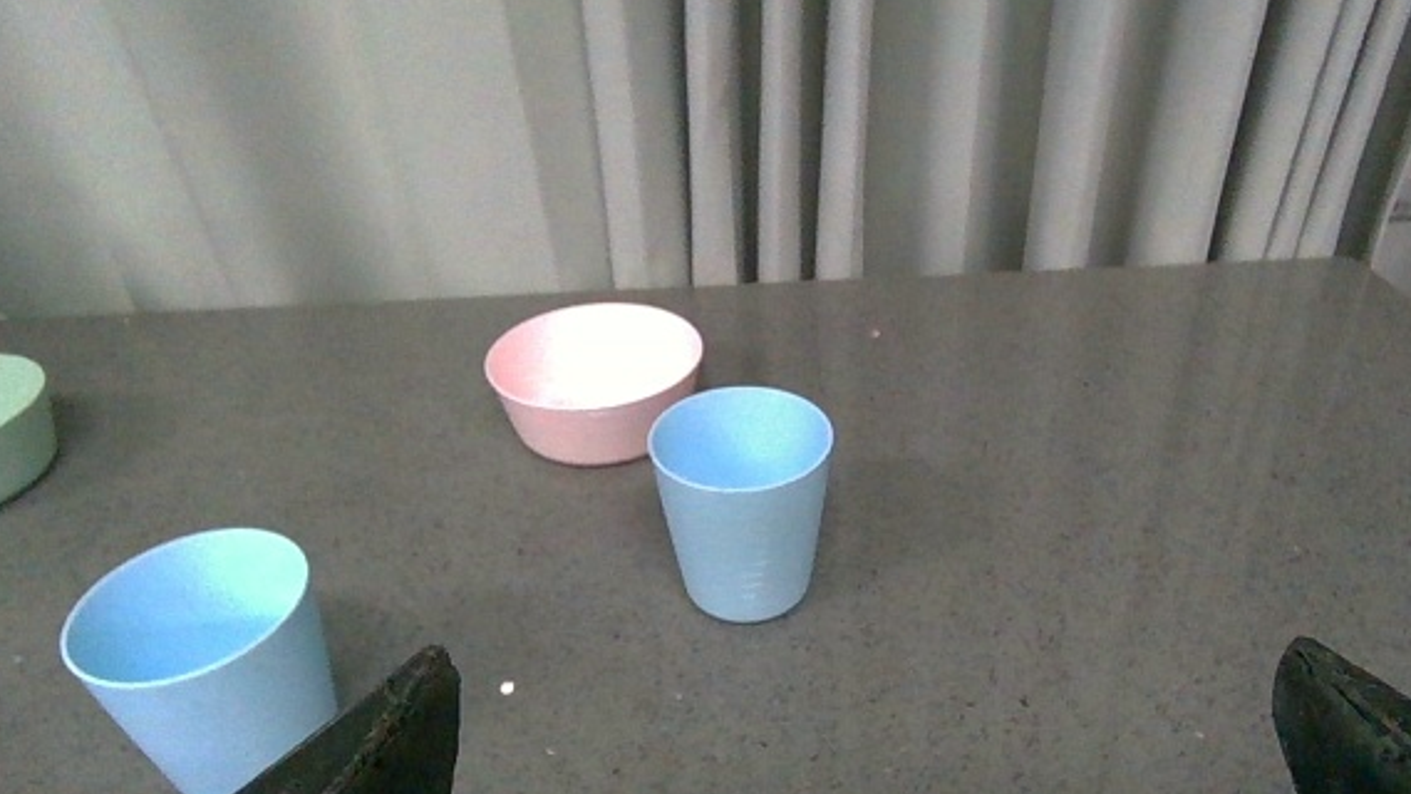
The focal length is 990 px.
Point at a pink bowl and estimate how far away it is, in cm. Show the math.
Location: (586, 375)
Endpoints: (489, 384), (693, 384)
Size in the image = 693 - 489 = 204 px
Actual size: about 11.1 cm
Distance = focal length * actual size / size in the image = 990 * 11.1 / 204 = 53.9 cm
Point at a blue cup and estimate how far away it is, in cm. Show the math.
Location: (740, 455)
Endpoints: (740, 388), (740, 621)
Size in the image = 621 - 388 = 233 px
Actual size: about 10.3 cm
Distance = focal length * actual size / size in the image = 990 * 10.3 / 233 = 43.8 cm
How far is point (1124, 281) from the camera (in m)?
0.725
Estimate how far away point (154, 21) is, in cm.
60.7
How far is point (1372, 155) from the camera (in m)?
0.705
